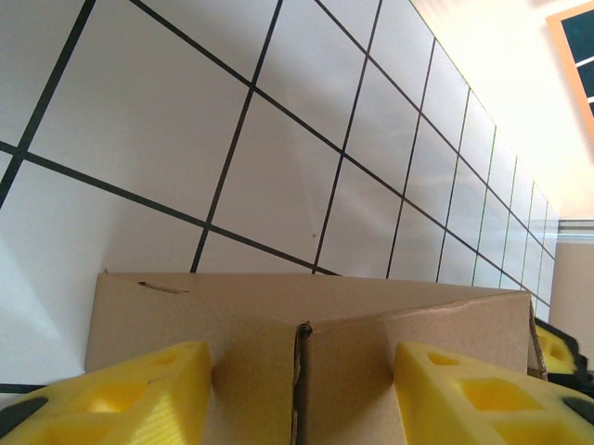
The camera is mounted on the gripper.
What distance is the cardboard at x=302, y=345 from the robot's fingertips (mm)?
23
